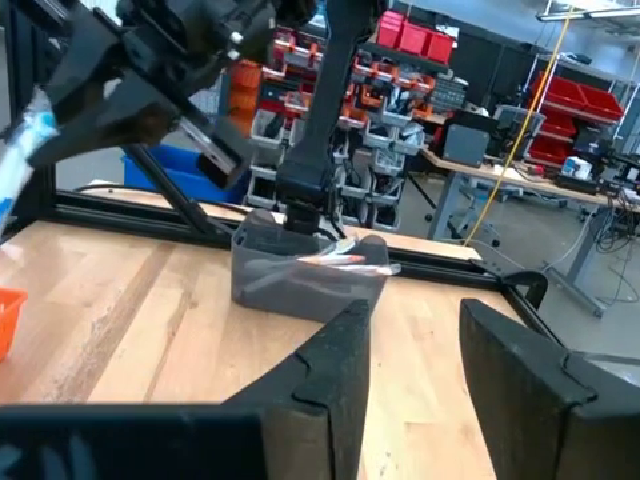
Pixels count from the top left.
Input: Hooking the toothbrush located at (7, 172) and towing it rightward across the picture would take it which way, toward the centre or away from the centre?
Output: toward the centre
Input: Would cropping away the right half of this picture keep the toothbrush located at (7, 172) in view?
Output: yes
